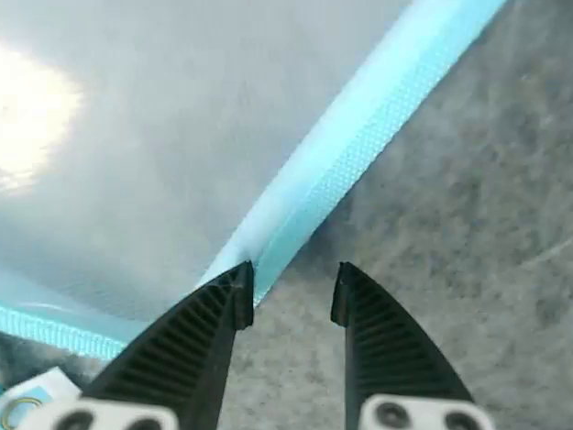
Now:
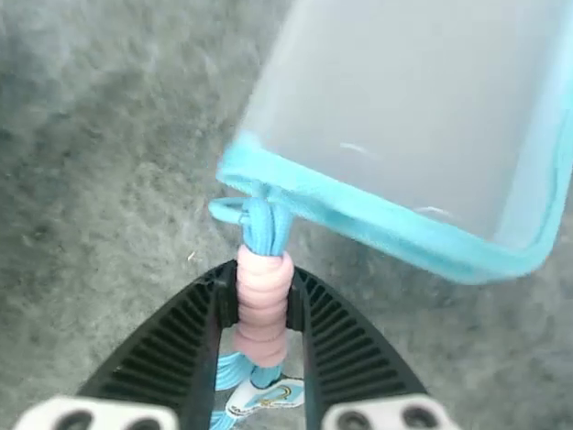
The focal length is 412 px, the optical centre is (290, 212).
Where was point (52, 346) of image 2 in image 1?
out of view
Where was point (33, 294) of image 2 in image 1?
out of view
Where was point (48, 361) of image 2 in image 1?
out of view
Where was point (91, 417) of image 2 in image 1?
on the gripper
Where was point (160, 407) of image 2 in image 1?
on the gripper
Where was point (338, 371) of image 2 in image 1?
on the gripper
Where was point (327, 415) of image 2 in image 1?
on the gripper
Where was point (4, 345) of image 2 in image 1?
out of view
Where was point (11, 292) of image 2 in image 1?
out of view
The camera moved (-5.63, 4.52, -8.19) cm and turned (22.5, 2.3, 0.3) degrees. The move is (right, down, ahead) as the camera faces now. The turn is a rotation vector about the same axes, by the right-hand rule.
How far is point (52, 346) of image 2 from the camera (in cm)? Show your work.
In image 1: out of view, so can't triangulate
Depth by eye ≈ 18.6 cm
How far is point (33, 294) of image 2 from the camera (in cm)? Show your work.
In image 1: out of view, so can't triangulate
Depth by eye ≈ 18.6 cm
